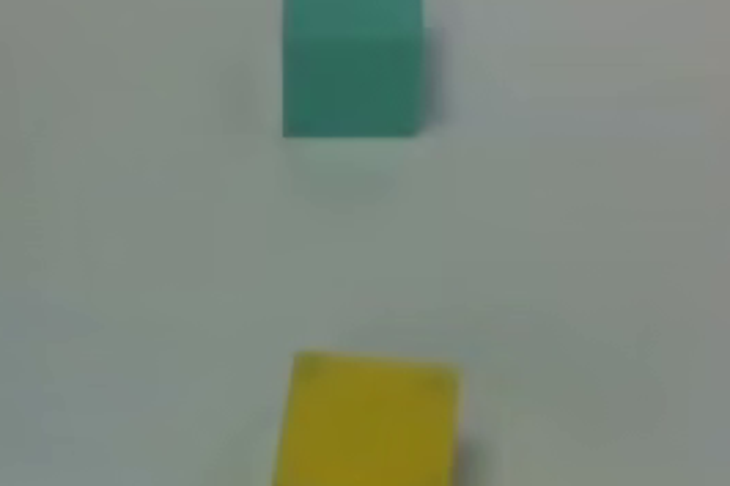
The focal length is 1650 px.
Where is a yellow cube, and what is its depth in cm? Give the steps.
Pixel: (371, 429)
Opposite edges: (279, 461), (451, 478)
Size in pixels = sqrt((451 - 279)^2 + (478 - 461)^2) = 173 px
Physical size: about 3.8 cm
Distance = focal length * physical size / size in pixels = 1650 * 3.8 / 173 = 36.2 cm
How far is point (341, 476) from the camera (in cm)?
36.9
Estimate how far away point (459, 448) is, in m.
0.416
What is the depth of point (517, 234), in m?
0.460
